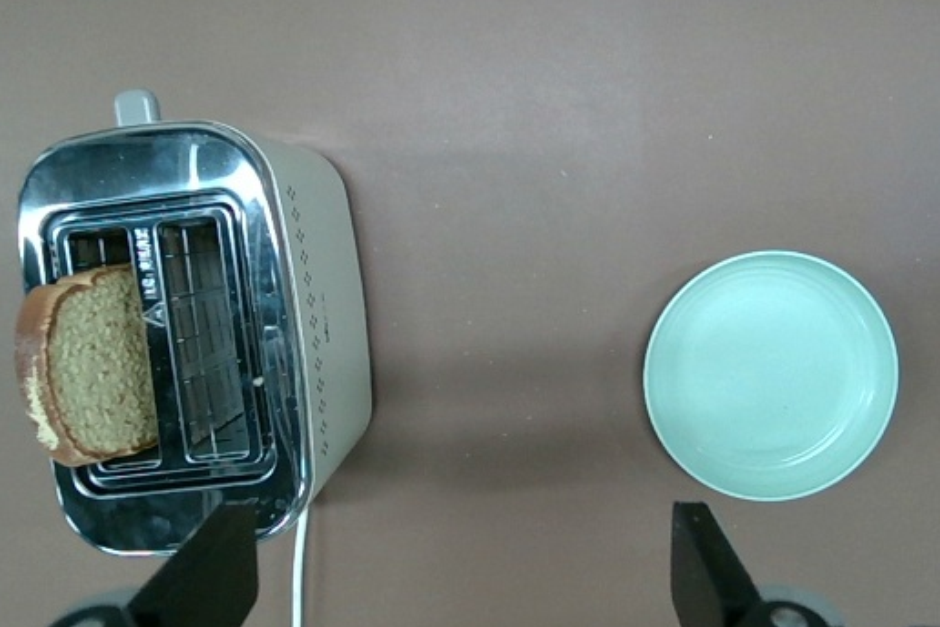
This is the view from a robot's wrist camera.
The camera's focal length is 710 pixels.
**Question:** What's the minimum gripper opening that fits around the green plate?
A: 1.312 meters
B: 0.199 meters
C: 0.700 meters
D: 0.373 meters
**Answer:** B

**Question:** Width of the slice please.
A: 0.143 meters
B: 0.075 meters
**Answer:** B

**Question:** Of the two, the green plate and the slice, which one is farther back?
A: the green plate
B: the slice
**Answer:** A

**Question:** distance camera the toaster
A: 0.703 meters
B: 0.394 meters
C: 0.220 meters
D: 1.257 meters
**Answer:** B

